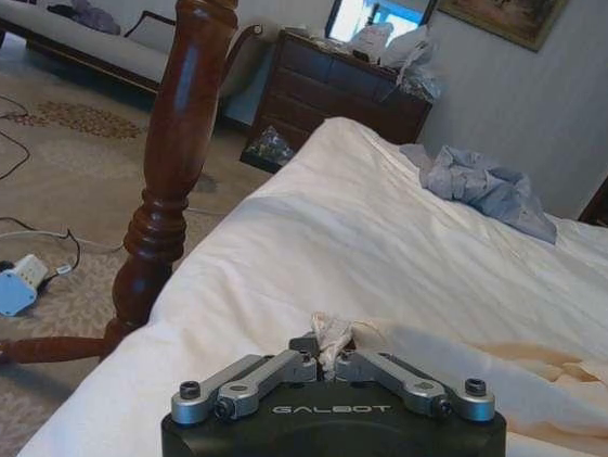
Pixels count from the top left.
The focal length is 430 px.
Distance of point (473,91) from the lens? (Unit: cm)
338.3
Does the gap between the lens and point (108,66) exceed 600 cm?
no
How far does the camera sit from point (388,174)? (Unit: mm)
1132
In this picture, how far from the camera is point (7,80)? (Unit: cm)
268.6
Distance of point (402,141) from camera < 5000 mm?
yes
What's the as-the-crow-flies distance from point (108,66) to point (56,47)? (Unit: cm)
40.0
